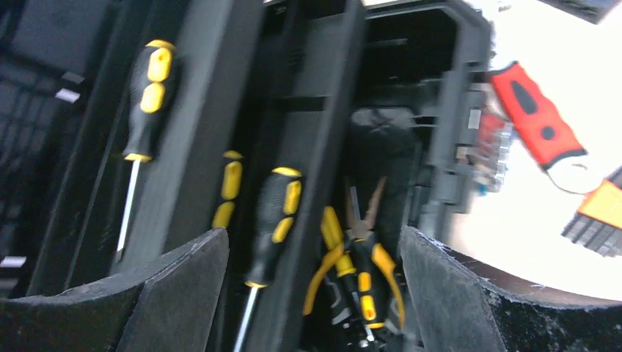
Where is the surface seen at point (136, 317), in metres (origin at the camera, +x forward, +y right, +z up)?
(0.073, -0.040, -0.032)

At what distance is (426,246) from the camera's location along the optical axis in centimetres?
11.1

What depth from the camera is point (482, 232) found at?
0.959 ft

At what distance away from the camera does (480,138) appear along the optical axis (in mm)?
218

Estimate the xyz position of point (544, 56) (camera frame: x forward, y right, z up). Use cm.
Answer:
(30.0, 23.0, 11.6)

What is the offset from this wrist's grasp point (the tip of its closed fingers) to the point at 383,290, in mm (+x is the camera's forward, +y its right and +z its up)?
(160, 76, -85)

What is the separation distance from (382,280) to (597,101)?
249mm

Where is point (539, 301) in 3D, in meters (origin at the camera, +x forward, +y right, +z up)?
(0.057, 0.043, -0.023)

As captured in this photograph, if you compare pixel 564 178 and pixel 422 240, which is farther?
pixel 564 178

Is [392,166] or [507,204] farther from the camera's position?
[392,166]

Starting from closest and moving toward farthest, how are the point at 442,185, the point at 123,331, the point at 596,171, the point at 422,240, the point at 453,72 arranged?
the point at 123,331
the point at 422,240
the point at 442,185
the point at 453,72
the point at 596,171

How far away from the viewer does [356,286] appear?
0.318 meters

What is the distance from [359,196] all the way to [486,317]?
292 millimetres

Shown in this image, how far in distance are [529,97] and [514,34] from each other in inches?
3.38

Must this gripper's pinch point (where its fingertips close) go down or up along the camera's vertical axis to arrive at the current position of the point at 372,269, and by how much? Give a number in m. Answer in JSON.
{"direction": "down", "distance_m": 0.067}

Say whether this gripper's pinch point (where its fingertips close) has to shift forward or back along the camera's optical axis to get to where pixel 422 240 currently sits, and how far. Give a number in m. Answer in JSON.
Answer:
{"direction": "back", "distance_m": 0.032}

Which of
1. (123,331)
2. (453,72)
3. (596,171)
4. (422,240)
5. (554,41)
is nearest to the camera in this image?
(123,331)

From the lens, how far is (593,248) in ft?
0.811

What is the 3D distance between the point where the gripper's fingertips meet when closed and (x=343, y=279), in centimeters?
19.8

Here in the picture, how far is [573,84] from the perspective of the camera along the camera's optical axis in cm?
28.2

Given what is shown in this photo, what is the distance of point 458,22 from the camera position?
0.245 m

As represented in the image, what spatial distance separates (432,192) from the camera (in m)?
0.213

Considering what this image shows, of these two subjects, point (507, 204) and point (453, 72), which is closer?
point (453, 72)

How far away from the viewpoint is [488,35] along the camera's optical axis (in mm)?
236

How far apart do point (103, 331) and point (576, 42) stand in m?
0.401

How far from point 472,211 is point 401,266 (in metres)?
0.087
